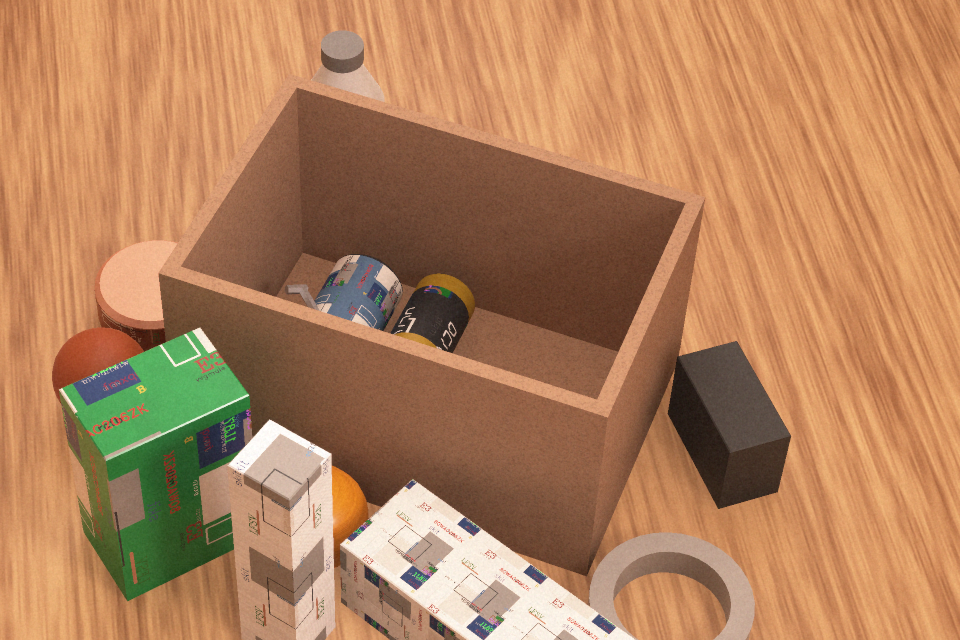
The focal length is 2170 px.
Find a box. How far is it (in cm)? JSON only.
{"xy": [283, 536], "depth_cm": 126.8}
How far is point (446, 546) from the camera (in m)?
1.362
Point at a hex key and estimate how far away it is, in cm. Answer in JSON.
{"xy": [303, 294], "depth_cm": 150.8}
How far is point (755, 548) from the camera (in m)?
1.452
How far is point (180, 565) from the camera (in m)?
1.412
